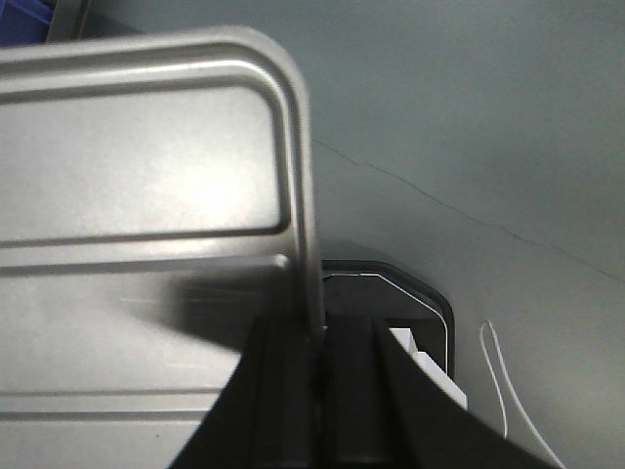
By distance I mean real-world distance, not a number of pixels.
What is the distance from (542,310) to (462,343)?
16.2 centimetres

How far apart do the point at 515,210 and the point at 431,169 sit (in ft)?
0.701

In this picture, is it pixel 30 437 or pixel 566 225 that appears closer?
pixel 30 437

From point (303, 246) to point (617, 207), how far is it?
83.8cm

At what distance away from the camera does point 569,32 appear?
997 millimetres

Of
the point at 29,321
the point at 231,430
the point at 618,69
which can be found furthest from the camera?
the point at 618,69

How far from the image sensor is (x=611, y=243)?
96.5cm

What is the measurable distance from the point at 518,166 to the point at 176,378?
92.4 cm

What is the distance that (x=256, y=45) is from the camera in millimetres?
102

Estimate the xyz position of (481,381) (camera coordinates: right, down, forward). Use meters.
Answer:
(0.329, 0.315, 0.941)

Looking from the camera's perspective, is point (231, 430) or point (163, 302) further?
point (163, 302)

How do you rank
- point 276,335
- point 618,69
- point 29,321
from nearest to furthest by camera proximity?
point 276,335 < point 29,321 < point 618,69

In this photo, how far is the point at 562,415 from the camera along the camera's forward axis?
3.130 ft

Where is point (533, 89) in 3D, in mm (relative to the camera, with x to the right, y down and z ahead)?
(441, -258, 968)

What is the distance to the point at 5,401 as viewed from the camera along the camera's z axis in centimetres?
13.9

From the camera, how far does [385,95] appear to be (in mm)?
1002

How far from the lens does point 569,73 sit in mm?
983

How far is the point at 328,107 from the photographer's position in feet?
3.423

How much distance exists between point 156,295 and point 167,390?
3.0 centimetres

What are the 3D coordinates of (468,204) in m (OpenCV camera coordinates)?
(0.292, -0.026, 0.906)

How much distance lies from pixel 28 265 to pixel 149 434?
0.058m

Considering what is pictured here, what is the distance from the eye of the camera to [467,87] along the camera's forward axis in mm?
983

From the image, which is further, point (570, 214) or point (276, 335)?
point (570, 214)
